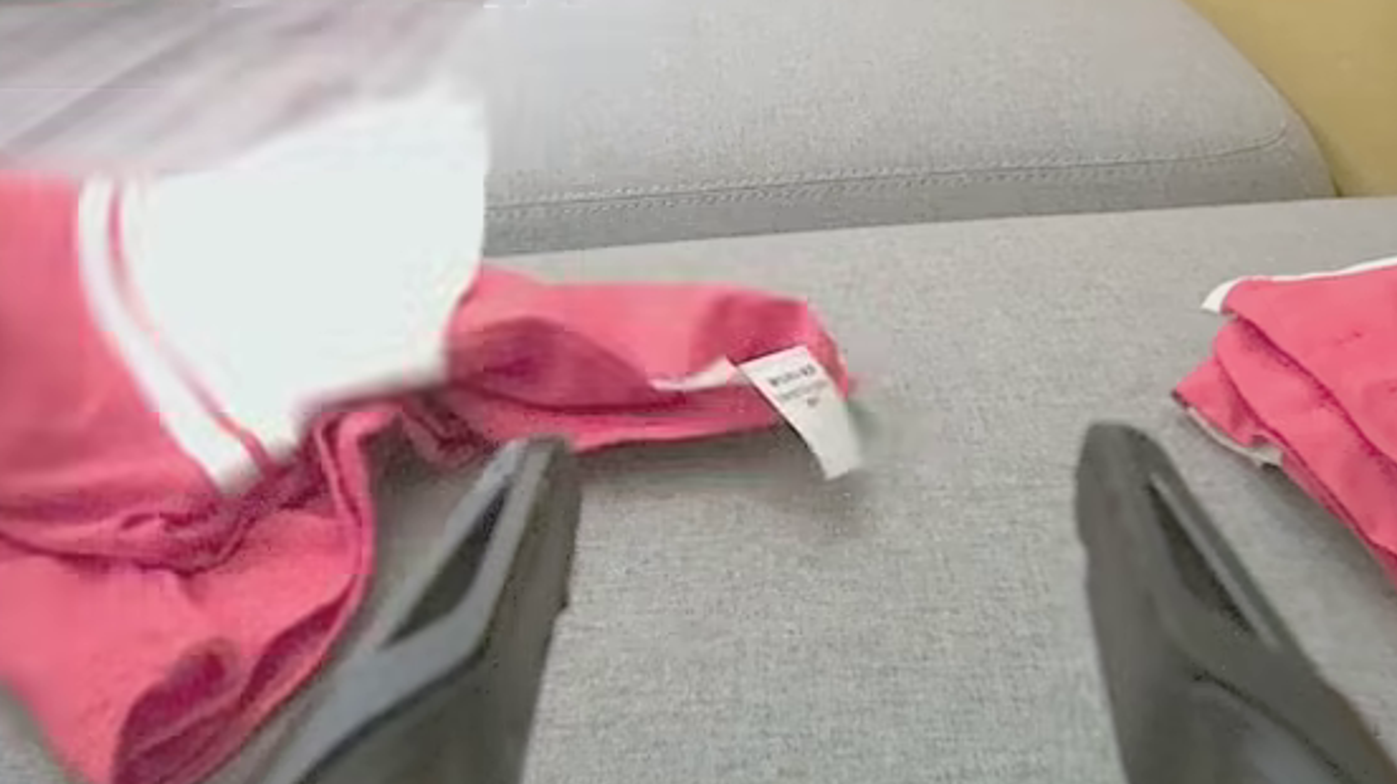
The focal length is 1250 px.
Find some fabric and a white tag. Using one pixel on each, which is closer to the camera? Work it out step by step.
Fabric: at (902, 51), depth ≈ 69.6 cm
White tag: at (790, 380), depth ≈ 30.3 cm
Comparison: 30.3 < 69.6
Closer to the camera: white tag
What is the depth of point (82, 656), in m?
0.241
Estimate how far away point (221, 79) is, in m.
2.126
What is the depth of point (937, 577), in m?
0.268
